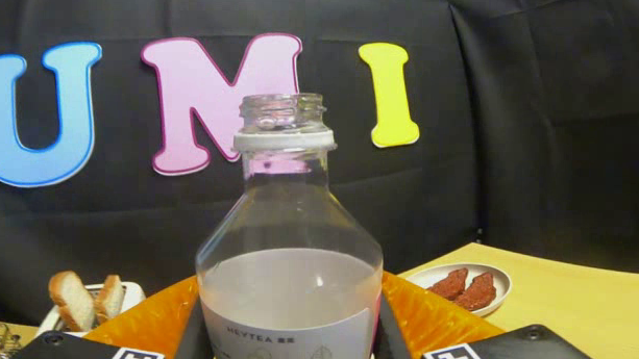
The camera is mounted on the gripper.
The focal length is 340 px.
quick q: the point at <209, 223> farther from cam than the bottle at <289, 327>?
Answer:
Yes.
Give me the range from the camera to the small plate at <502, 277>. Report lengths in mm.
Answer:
545 millimeters.
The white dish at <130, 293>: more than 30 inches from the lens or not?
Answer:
No.
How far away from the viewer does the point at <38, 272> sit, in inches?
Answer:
18.1 inches.
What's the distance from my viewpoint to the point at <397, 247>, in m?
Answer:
0.866 meters.
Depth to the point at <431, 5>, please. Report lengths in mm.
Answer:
958 millimeters.
